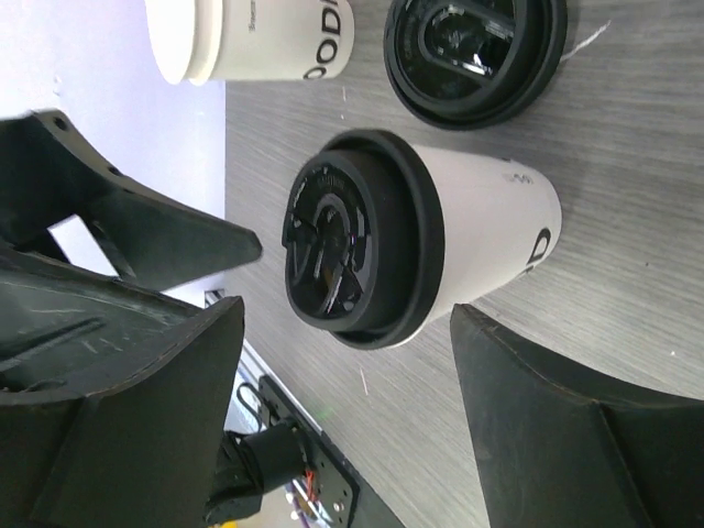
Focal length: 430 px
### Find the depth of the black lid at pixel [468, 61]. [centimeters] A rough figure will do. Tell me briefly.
Approximately 21 cm.

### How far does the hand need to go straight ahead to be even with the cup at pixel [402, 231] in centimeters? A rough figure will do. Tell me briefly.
2 cm from the fingertips.

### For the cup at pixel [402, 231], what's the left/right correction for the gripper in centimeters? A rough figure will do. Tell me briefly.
Probably 2 cm to the right.

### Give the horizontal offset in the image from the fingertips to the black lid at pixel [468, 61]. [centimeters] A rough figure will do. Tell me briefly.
For the black lid at pixel [468, 61]: 6 cm to the right.

